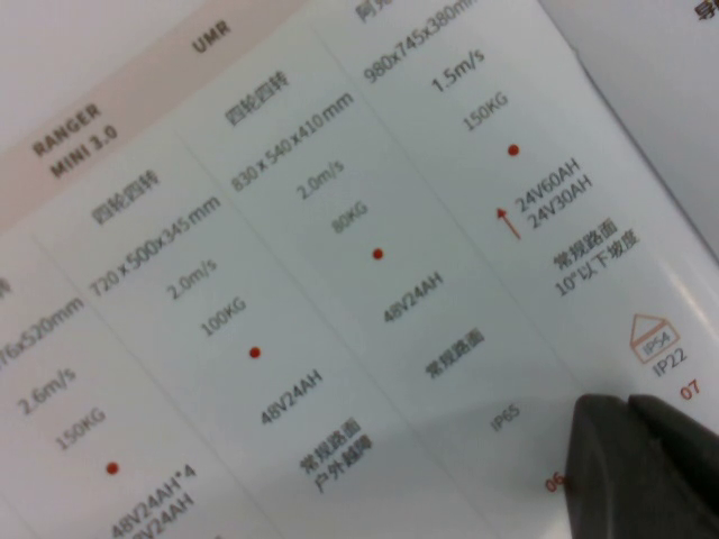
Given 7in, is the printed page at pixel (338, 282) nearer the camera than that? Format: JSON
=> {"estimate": true}
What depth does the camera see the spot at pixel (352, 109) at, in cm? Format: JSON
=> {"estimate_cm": 11.4}
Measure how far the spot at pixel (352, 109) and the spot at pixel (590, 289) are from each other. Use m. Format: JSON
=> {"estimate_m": 0.052}
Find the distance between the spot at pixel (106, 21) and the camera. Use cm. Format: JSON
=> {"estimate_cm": 10.9}
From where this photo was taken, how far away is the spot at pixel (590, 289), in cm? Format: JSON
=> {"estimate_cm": 12.0}
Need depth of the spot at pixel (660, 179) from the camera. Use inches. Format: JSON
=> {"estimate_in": 4.9}
